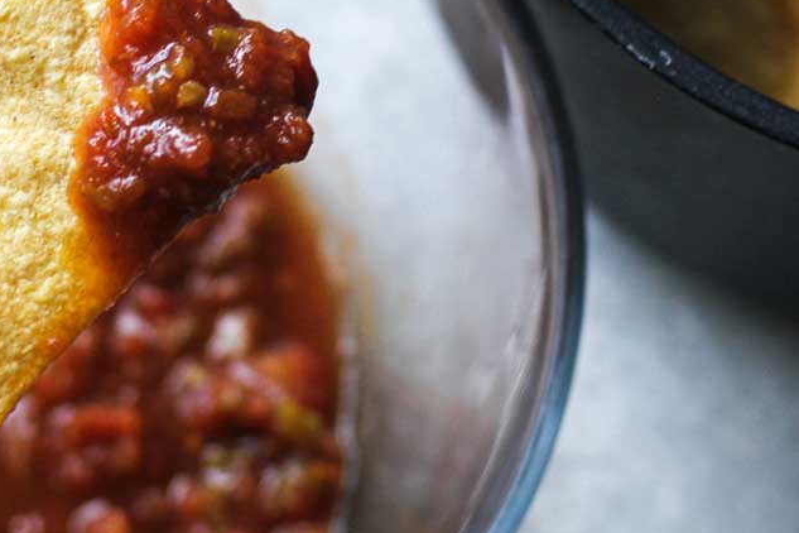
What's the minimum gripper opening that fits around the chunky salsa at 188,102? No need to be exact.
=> around 0.03 m
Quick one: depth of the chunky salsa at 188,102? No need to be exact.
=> around 0.36 m
